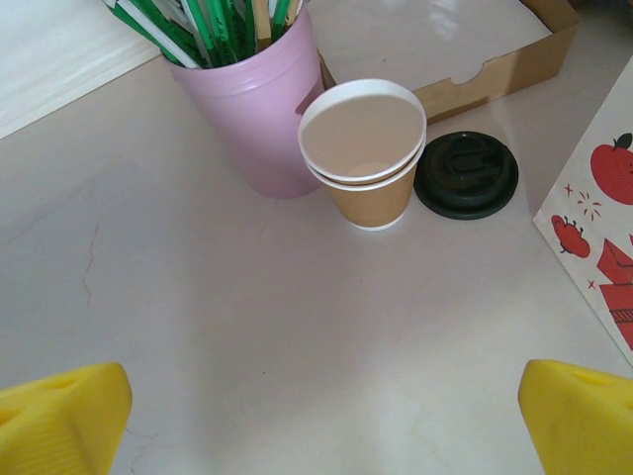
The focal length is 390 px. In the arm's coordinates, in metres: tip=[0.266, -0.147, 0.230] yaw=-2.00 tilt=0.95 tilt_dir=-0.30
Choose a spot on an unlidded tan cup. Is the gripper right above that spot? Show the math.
Unlidded tan cup: pixel (368, 148)
Where the gripper would land: (381, 423)
Gap right in the picture ≈ 0.011 m, ignoring height (the point only appears left of the landing spot because of the viewpoint)
Gap up in the picture ≈ 0.175 m
Picture right, in the arm's axes = (cos(yaw), sin(yaw)) = (cos(-2.00), sin(-2.00)) = (-0.416, -0.909)
Picture up, in the arm's axes = (-sin(yaw), cos(yaw)) = (0.909, -0.416)
Move = gap right × picture right + gap up × picture up = 0.011 × (-0.416, -0.909) + 0.175 × (0.909, -0.416) = (0.154, -0.083) m
Goal = tip + move = (0.266, -0.147) + (0.154, -0.083) = (0.420, -0.230) m
Distance to move = √(0.154² + (-0.083)²) = 0.175 m
Lined up (within 0.02 m)? 0.175 ≥ 0.02, so no
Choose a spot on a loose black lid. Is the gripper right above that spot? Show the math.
Loose black lid: pixel (466, 174)
Where the gripper would land: (381, 423)
Gap right in the picture ≈ 0.089 m
Gap up in the picture ≈ 0.187 m
Picture right, in the arm's axes = (cos(yaw), sin(yaw)) = (cos(-2.00), sin(-2.00)) = (-0.416, -0.909)
Picture up, in the arm's axes = (-sin(yaw), cos(yaw)) = (0.909, -0.416)
Move = gap right × picture right + gap up × picture up = 0.089 × (-0.416, -0.909) + 0.187 × (0.909, -0.416) = (0.133, -0.159) m
Goal = tip + move = (0.266, -0.147) + (0.133, -0.159) = (0.399, -0.306) m
Distance to move = √(0.133² + (-0.159)²) = 0.207 m
Lined up (within 0.02 m)? 0.207 ≥ 0.02, so no
